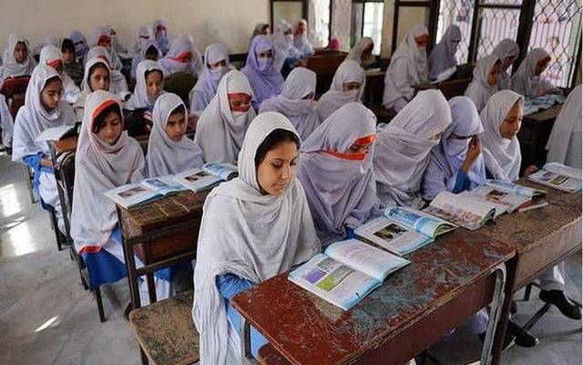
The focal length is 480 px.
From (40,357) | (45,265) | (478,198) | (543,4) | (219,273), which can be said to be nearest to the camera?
(219,273)

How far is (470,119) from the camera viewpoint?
2510mm

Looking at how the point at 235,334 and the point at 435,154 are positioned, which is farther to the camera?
the point at 435,154

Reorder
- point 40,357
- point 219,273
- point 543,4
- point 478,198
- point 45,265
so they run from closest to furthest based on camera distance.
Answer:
point 219,273 < point 478,198 < point 40,357 < point 45,265 < point 543,4

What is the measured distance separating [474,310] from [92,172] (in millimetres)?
1947

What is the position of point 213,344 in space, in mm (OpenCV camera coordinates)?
(-266, 552, 1643)

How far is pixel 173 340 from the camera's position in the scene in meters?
1.80

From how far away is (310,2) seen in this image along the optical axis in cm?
888

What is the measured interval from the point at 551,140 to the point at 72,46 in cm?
606

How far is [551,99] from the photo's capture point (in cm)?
466

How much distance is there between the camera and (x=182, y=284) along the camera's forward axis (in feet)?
8.48

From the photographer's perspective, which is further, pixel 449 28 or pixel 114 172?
pixel 449 28

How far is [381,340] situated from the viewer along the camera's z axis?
1220 mm

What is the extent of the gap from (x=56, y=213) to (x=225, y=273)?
2267mm

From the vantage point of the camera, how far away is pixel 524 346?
249cm

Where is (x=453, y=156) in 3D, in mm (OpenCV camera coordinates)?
(867, -139, 2578)

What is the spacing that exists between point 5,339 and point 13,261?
0.89 m

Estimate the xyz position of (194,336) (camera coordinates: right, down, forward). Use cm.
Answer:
(-37, 58, 183)

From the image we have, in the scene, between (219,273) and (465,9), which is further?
(465,9)

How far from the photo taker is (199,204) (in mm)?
2078

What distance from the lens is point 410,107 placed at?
2.51m

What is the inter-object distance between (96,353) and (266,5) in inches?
304

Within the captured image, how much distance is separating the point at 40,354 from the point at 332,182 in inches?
68.5
